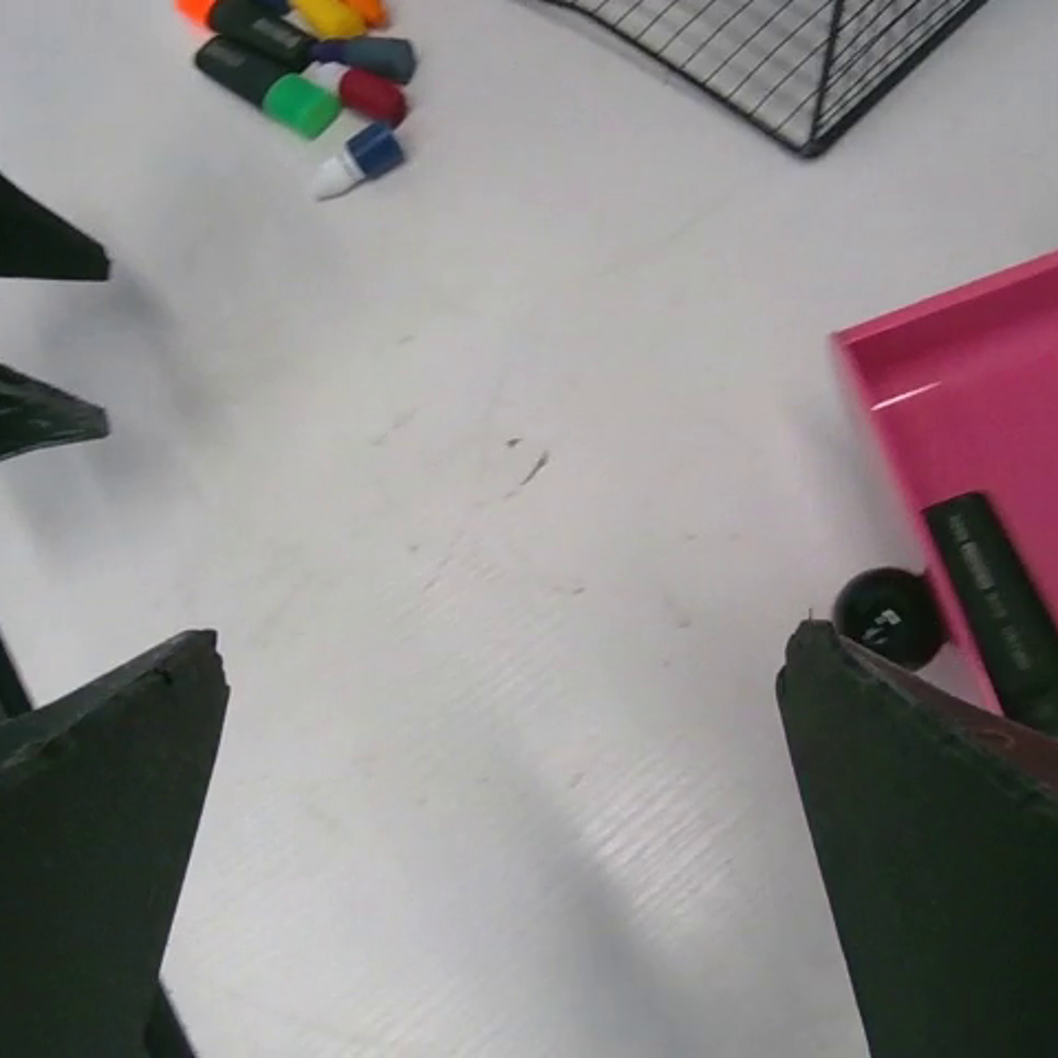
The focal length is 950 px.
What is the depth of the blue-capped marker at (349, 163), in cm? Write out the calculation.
Actual span: about 4.5 cm
Opposite edges: (314, 181), (395, 140)
Span in pixels = sqrt((395 - 314)^2 + (181 - 140)^2) = 91 px
Depth = focal length * actual span / span in pixels = 950 * 4.5 / 91 = 47.0 cm
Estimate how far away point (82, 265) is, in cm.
41.7
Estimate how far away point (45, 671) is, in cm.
41.5
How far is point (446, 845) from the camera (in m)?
0.346
